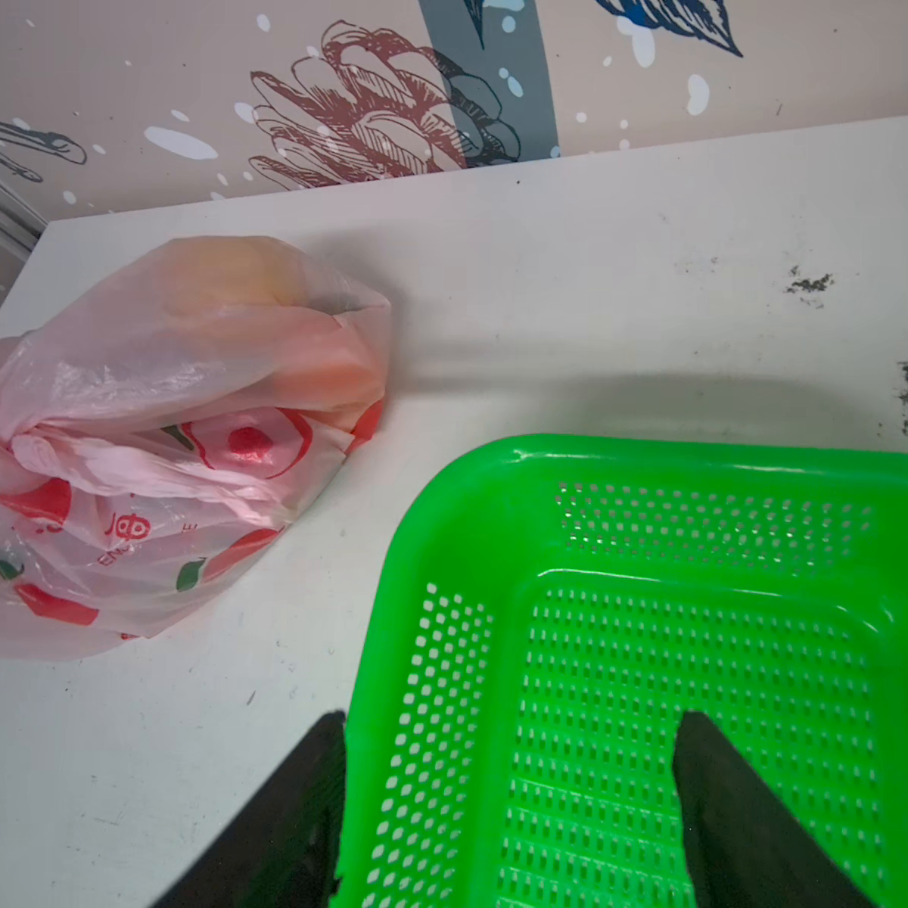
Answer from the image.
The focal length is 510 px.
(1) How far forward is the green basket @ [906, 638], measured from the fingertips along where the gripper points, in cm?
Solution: Approx. 11.7 centimeters.
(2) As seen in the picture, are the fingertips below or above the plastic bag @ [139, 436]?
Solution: Below.
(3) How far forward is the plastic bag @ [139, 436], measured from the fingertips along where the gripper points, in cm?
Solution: Approx. 16.6 centimeters.
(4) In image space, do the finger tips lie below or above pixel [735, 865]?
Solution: Above.
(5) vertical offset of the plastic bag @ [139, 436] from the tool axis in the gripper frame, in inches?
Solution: 0.8 inches down.
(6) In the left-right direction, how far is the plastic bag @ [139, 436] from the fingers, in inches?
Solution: 7.4 inches left.
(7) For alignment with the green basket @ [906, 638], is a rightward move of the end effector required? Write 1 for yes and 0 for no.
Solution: 1
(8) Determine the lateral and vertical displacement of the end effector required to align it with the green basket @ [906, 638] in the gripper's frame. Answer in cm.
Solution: 18.6 centimeters right, 9.5 centimeters down.
